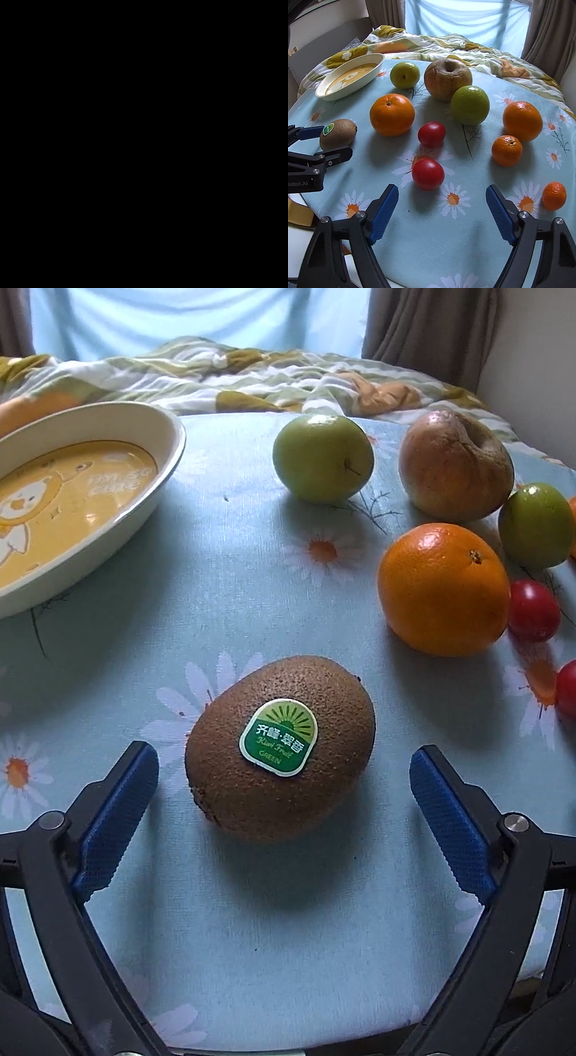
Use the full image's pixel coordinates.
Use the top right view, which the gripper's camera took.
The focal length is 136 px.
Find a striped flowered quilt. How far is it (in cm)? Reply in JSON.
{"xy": [463, 51], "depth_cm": 80.8}
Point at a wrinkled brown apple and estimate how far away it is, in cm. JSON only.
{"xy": [447, 76], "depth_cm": 16.1}
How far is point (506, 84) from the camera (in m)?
0.253
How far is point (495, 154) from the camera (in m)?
0.146
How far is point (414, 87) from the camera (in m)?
0.232
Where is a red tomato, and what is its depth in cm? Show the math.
Position in the image: (428, 174)
Edge pixels: (411, 169), (444, 177)
Size in the image = sqrt((444 - 411)^2 + (177 - 169)^2) = 34 px
Real size: about 3.3 cm
Distance from the camera = focal length * real size / size in the image = 136 * 3.3 / 34 = 13.2 cm
